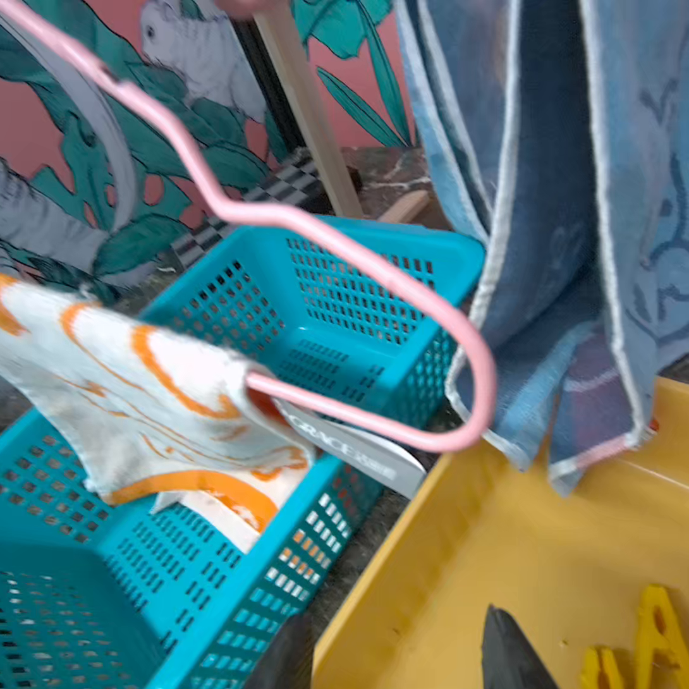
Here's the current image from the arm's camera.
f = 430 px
(1) In which lateral direction, left or right, does the teal basket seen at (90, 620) sit relative to the gripper? Tell me briefly.
Solution: Looks like left.
(2) which direction should the robot hand go, and how much, to face the yellow clothespin seen at (659, 633) straight on
Answer in centimeters. Answer in a sentence.
Solution: I'd say 12.6 cm to the right and 9.7 cm down.
(3) How far does the hand need to go straight ahead to be even with the yellow clothespin seen at (659, 633) (centimeters)? Tell me briefly.
Solution: Close to 7.0 cm.
(4) Along the gripper's forward direction, how far do the fingertips have left to the teal basket (centimeters)? Tell me briefly.
Solution: About 12.9 cm along the axis.
